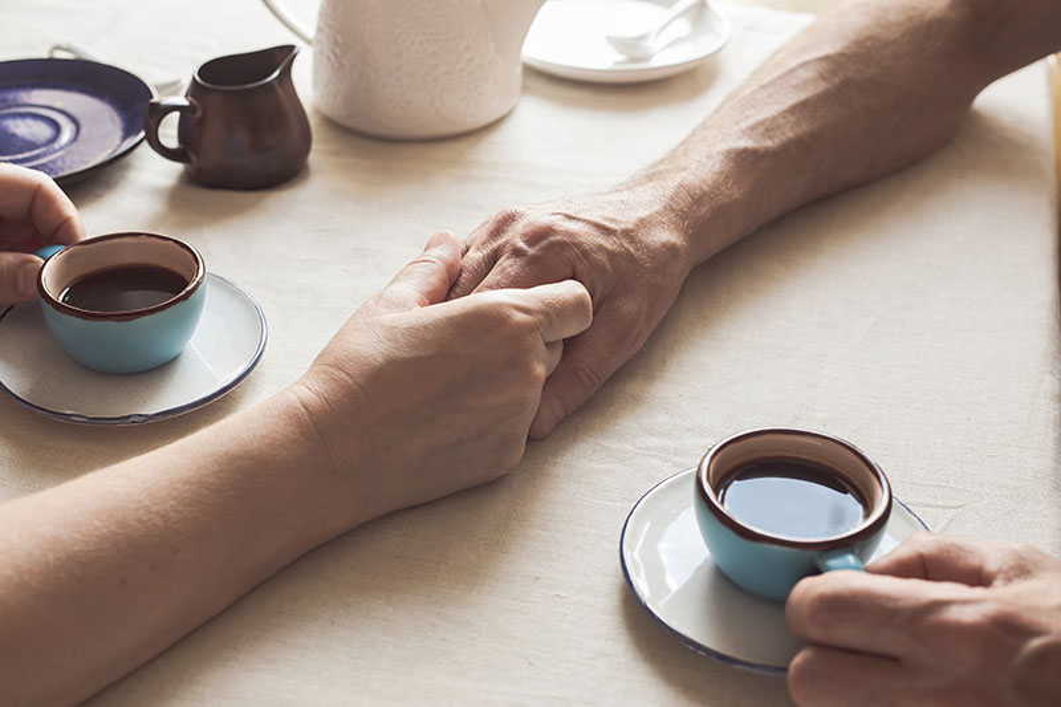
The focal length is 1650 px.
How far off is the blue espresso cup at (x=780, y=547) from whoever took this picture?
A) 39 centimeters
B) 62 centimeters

B

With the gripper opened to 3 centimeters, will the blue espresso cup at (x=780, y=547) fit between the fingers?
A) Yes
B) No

B

